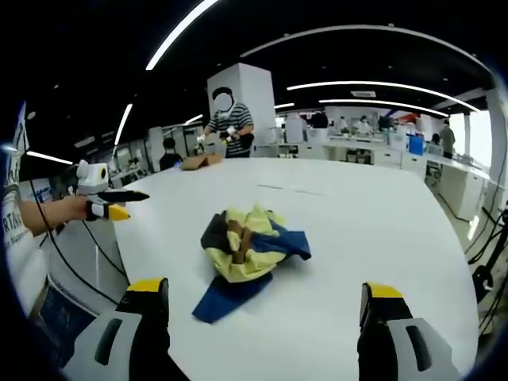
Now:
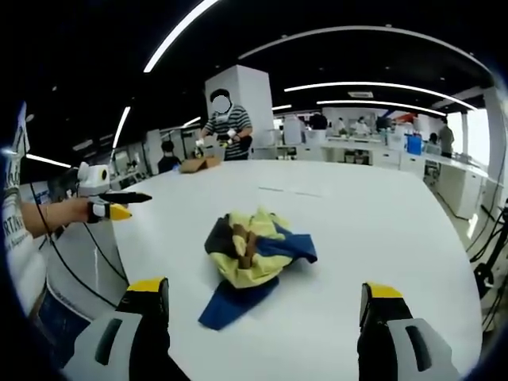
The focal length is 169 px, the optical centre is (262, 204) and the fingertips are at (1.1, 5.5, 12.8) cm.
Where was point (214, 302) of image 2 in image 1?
[208, 296]
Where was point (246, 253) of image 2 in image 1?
[240, 249]
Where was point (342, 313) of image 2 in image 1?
[340, 310]
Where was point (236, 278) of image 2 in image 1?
[229, 272]
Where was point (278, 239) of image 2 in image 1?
[273, 236]
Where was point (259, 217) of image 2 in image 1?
[256, 213]
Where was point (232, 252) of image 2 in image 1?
[226, 248]
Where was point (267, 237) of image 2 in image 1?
[263, 234]
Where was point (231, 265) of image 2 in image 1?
[225, 260]
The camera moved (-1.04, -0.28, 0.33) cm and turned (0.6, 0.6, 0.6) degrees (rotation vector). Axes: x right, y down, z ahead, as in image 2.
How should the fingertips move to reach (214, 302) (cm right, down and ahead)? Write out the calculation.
Match in image 1: (208, 296)
Lens distortion: too large to triangulate
Estimated depth ≈ 21.5 cm
Right of the camera ≈ -7.1 cm
Down from the camera ≈ 14.6 cm
From the fingertips = (right, down, depth) - fingertips = (-7.1, 14.6, 21.5) - (1.1, 5.5, 12.8) = (-8.2, 9.1, 8.7) cm
Between the fingers? no
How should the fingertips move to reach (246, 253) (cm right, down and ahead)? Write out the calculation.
Match in image 1: (240, 249)
Lens distortion: small
Without the rotation = (240, 249) rotated by (-0.6, -0.6, -0.6) degrees = (239, 251)
Parallax in x = 239 - 246 = -7 px, too small to triangulate
Estimated depth ≈ 22.9 cm
Right of the camera ≈ -2.2 cm
Down from the camera ≈ 6.9 cm
From the fingertips = (right, down, depth) - fingertips = (-2.2, 6.9, 22.9) - (1.1, 5.5, 12.8) = (-3.3, 1.4, 10.1) cm
Between the fingers? no
